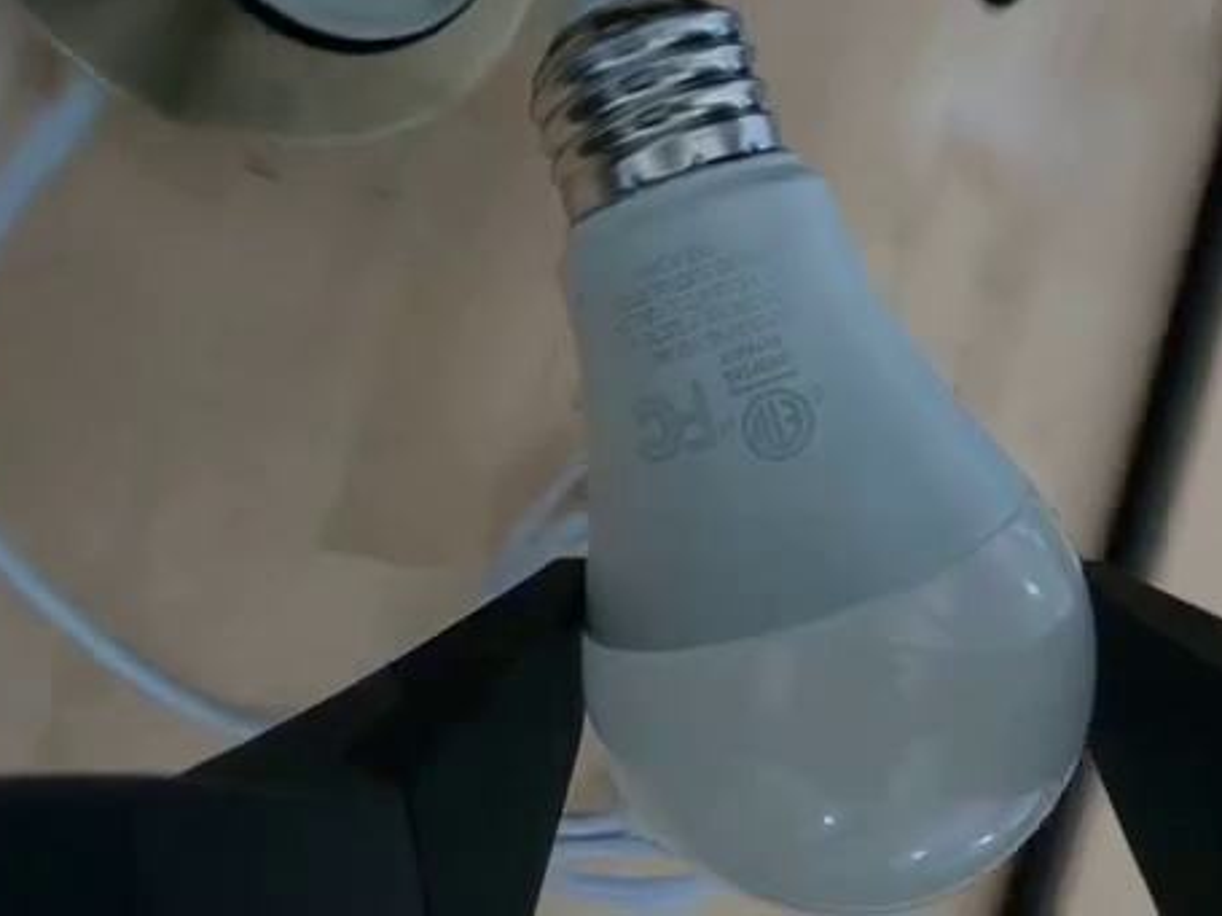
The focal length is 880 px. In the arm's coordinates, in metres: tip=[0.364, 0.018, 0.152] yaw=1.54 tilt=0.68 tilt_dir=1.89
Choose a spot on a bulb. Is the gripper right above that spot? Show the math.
Bulb: pixel (841, 651)
Where the gripper would land: (829, 585)
Offset right in the image ≈ -0.017 m
Offset up in the image ≈ 0.001 m
Image right, in the arm's axes = (cos(yaw), sin(yaw)) = (cos(1.54), sin(1.54)) = (0.031, 1.000)
Image up, in the arm's axes = (-sin(yaw), cos(yaw)) = (-1.000, 0.031)
Move = offset right × image right + offset up × image up = -0.017 × (0.031, 1.000) + 0.001 × (-1.000, 0.031) = (-0.002, -0.017) m
New position = tip + move = (0.364, 0.018) + (-0.002, -0.017) = (0.362, 0.001) m
Length of the move = √((-0.002)² + (-0.017)²) = 0.017 m
Lined up (within 0.02 m)? 0.017 < 0.02, so yes
